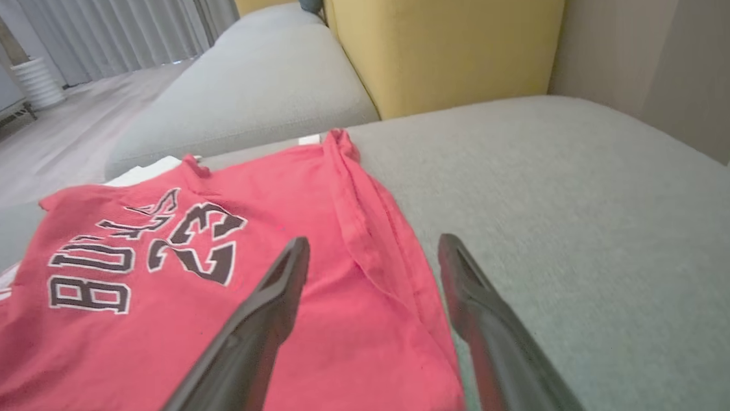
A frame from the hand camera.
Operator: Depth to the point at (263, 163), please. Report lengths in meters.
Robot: I'd say 0.372 meters.
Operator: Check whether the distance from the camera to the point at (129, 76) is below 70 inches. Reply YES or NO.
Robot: NO.
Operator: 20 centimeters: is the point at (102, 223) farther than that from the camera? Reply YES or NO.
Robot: YES.
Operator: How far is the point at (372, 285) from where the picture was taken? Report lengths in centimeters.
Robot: Estimated at 21.3 centimeters.
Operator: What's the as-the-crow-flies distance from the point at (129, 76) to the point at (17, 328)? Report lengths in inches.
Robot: Approximately 148.7 inches.
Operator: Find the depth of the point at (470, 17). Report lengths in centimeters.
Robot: Estimated at 49.3 centimeters.
